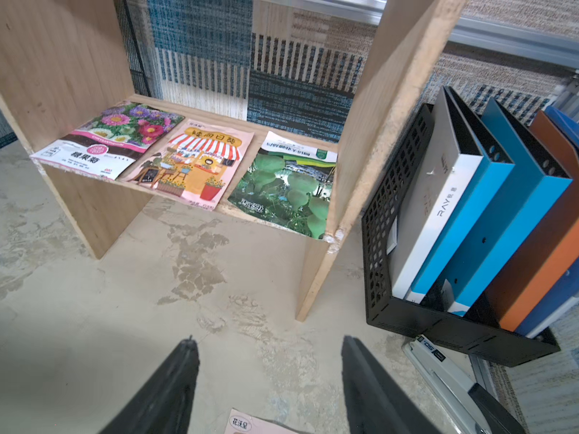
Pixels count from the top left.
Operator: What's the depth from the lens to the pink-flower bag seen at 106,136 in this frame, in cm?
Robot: Roughly 32.0 cm from the viewpoint.
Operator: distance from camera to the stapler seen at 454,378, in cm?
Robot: The stapler seen at 454,378 sits about 38.5 cm away.
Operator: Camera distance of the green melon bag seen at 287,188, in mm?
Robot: Depth: 316 mm.
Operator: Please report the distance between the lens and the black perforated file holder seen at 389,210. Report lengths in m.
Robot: I'd say 0.495 m.
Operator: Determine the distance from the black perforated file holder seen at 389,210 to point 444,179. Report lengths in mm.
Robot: Just about 217 mm.
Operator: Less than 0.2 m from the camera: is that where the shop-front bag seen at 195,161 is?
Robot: No.
